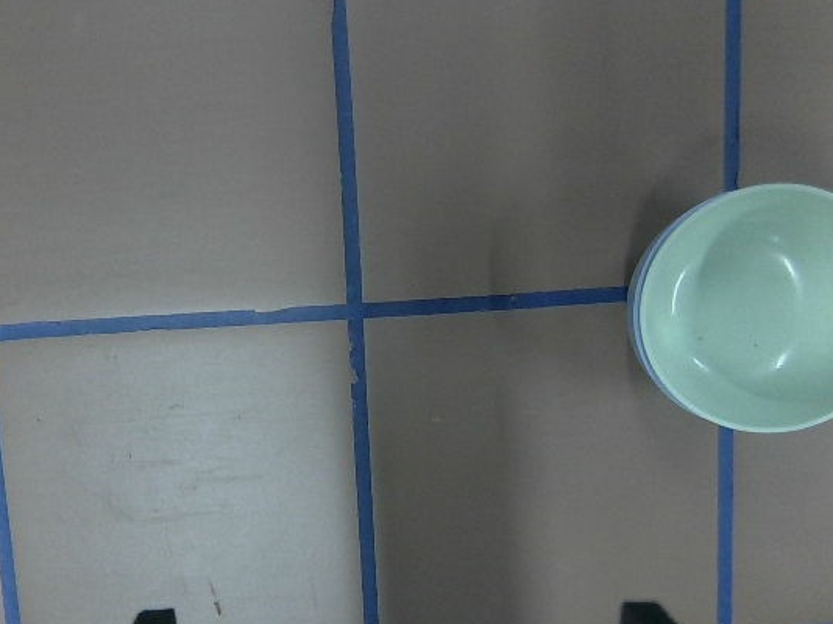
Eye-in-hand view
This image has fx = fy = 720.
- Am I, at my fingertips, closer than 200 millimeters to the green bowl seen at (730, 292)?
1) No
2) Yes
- 1)
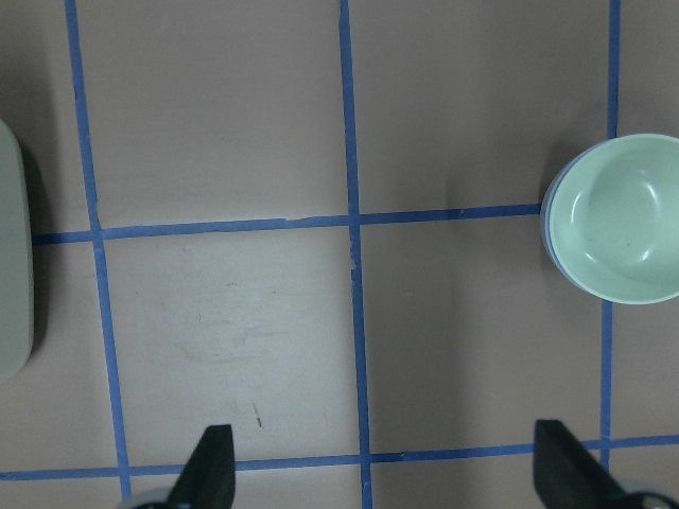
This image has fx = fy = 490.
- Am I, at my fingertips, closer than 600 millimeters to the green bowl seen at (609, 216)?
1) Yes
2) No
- 1)
